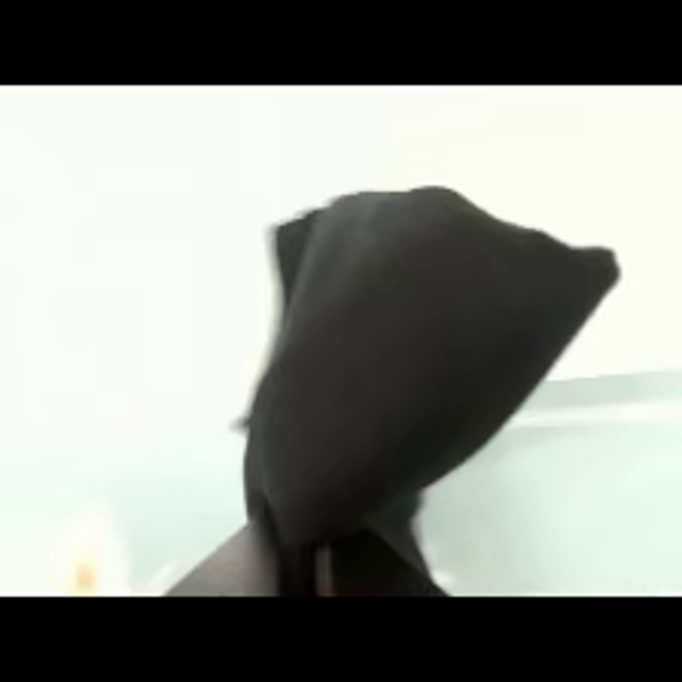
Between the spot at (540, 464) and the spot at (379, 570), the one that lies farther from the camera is the spot at (540, 464).
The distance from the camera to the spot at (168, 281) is 21 inches.
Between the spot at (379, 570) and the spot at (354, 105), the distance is 14 inches.
